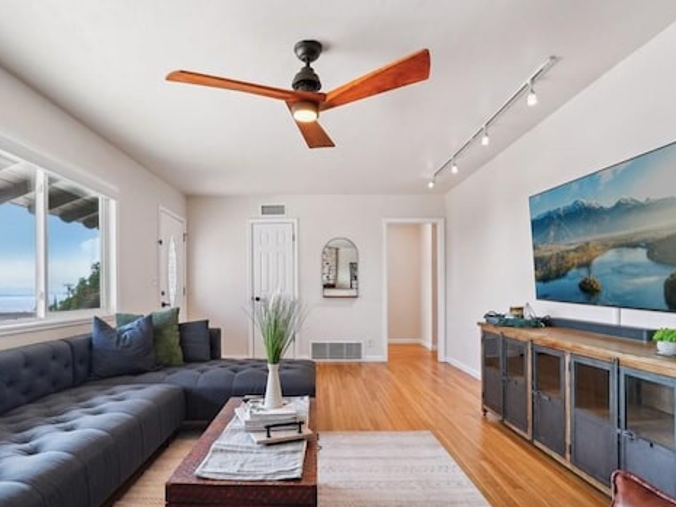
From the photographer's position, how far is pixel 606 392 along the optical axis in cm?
225

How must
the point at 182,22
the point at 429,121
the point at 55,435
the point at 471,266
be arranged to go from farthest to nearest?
the point at 471,266, the point at 429,121, the point at 182,22, the point at 55,435

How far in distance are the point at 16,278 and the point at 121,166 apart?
1692mm

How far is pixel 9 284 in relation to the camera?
2.61 m

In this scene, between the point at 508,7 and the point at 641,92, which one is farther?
the point at 641,92

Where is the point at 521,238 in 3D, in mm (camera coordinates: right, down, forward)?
(1691, -127, 4013)

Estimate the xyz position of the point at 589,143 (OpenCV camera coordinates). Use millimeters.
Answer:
(1743, -765, 3073)

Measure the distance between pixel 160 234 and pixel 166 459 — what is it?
315 centimetres

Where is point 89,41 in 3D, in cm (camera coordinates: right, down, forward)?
(-136, -115, 221)

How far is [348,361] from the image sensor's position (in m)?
6.05

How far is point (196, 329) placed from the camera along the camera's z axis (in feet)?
11.9

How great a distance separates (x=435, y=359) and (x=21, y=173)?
550 cm

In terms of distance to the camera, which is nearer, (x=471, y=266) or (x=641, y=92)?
(x=641, y=92)

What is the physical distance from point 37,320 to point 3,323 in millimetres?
291

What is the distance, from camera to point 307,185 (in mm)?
5628

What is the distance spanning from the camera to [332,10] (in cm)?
205

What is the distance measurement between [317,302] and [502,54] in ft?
14.1

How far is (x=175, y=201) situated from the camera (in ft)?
18.4

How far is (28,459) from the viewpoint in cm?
149

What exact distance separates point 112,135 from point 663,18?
389 centimetres

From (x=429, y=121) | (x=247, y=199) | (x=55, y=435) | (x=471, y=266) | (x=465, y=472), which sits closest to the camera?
(x=55, y=435)

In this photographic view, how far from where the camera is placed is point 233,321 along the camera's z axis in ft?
20.0
